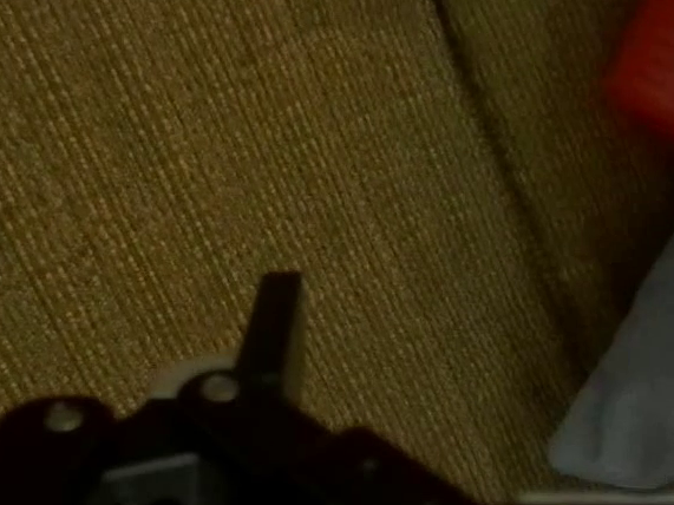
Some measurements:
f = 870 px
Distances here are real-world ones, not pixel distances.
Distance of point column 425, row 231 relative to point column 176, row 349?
~10.0 centimetres

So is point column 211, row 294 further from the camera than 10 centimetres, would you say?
yes

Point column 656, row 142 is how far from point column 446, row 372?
~12.7 centimetres

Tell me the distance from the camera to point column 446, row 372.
~33.0 centimetres

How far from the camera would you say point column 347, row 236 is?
~31.3 centimetres

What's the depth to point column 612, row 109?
~33.8 centimetres

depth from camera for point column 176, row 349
~29.9 centimetres

